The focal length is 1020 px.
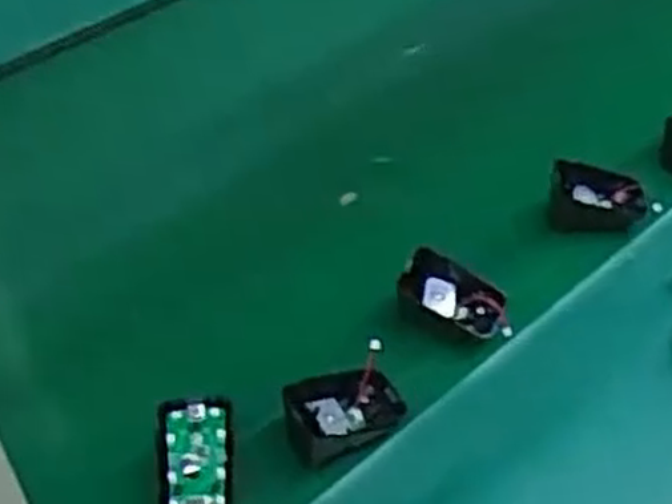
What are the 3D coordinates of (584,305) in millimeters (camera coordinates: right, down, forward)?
(161, 35, 656)

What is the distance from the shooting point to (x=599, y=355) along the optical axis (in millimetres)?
625

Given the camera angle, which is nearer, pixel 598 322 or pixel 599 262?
pixel 598 322

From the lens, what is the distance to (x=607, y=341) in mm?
632

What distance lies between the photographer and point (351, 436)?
589mm

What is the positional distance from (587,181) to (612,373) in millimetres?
167

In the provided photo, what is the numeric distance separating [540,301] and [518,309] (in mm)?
17

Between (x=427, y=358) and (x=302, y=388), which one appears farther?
(x=427, y=358)

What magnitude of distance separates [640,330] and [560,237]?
10.6cm

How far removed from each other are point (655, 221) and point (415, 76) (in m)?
1.035

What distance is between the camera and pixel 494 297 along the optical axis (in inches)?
25.87

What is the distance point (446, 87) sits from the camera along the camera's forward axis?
1.750m

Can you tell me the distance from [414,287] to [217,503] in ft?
0.638

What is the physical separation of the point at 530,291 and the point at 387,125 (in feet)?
3.365

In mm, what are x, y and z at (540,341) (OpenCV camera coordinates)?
(128, 56, 634)

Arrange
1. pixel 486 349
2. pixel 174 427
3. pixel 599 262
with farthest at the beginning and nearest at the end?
1. pixel 599 262
2. pixel 486 349
3. pixel 174 427

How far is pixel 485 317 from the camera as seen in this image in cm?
66.6

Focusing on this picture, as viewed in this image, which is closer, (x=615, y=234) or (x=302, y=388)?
(x=302, y=388)

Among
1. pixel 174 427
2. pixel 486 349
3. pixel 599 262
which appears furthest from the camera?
pixel 599 262

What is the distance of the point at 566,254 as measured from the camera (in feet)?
2.351

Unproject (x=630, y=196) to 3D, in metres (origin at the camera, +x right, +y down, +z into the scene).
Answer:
(0.214, -0.041, 0.731)

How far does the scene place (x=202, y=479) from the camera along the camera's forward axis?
0.578m

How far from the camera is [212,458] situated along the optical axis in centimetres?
58.4
